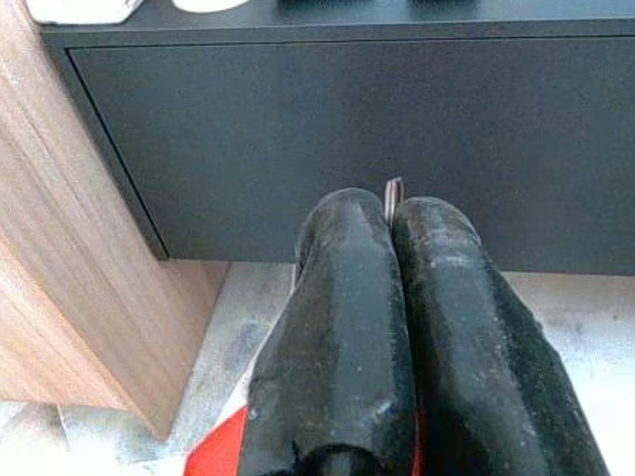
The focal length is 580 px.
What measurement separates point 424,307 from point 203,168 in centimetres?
62.9

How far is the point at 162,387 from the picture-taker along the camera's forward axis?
33.39 inches

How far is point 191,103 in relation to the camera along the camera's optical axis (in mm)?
604

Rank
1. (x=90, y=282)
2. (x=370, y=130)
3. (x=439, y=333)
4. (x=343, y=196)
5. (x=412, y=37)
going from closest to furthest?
(x=439, y=333) → (x=343, y=196) → (x=412, y=37) → (x=370, y=130) → (x=90, y=282)

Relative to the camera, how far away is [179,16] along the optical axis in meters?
0.562

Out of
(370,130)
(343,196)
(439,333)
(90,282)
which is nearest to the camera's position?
(439,333)

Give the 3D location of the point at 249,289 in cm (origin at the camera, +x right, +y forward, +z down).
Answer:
(-12.2, 104.7, 9.1)

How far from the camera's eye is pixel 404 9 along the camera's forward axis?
517 mm

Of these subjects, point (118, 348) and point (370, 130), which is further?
point (118, 348)

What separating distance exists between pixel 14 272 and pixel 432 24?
472 millimetres

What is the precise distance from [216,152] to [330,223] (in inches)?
23.23

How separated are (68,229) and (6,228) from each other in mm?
84

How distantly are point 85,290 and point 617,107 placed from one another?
59.7 centimetres

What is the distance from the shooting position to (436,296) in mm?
65

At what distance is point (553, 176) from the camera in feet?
1.944

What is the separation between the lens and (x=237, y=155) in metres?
0.648

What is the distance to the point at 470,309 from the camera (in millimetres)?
62

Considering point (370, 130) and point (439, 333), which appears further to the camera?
point (370, 130)

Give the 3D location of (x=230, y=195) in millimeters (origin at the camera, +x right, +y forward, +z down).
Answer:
(-104, 695, -52)

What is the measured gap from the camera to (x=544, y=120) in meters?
0.544

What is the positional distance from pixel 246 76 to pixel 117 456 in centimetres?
60.7

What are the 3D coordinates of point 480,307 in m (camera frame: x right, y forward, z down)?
(0.018, 0.062, 0.008)

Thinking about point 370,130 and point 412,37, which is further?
point 370,130
